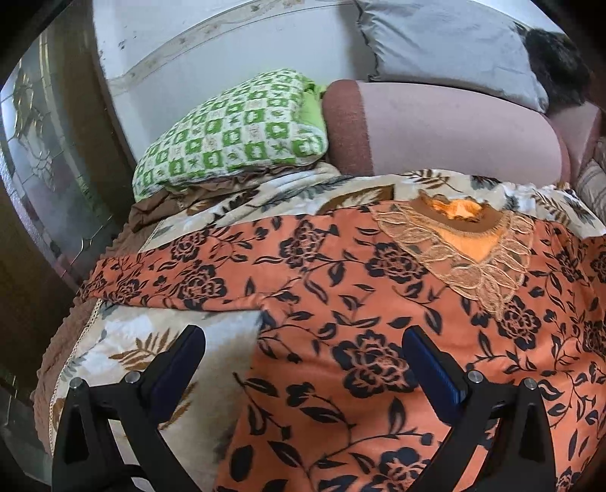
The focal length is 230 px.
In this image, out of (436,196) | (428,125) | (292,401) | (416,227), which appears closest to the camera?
(292,401)

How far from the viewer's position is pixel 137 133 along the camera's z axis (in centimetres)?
73.5

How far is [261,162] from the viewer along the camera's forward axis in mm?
418

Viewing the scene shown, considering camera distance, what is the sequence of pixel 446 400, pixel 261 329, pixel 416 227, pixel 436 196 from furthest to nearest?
pixel 436 196 → pixel 416 227 → pixel 261 329 → pixel 446 400

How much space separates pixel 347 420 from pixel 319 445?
0.03 meters

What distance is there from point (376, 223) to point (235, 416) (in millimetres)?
290

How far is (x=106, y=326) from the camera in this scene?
256 millimetres

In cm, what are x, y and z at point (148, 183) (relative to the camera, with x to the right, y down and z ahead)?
(-37.8, -18.9, 45.8)

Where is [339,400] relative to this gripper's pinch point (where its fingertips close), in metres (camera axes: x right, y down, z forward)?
(0.029, 0.073, 0.024)

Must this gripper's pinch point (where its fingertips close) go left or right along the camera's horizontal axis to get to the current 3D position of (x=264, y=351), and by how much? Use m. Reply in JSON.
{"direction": "left", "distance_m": 0.033}

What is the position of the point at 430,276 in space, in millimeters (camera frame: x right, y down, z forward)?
(145, 18, 234)

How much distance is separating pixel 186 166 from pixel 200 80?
502 millimetres

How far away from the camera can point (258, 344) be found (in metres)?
0.20

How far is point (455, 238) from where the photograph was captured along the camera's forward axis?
261mm

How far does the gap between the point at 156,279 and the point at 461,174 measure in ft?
2.02

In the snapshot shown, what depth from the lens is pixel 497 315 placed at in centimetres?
17.6

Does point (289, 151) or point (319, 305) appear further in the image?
point (289, 151)

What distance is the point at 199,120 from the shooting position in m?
0.43

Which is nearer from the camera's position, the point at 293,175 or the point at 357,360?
the point at 357,360

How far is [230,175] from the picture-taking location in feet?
1.42

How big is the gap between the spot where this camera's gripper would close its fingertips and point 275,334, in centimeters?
8.3

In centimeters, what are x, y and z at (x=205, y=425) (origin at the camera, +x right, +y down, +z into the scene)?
(-8.5, 14.5, 15.3)

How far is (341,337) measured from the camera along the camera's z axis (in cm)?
20.2

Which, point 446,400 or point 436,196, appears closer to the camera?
point 446,400

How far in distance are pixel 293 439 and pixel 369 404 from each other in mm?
63

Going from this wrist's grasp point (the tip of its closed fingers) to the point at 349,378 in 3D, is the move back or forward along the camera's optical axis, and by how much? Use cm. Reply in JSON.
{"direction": "forward", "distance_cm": 3.9}

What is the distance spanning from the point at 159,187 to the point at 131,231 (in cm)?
12.6
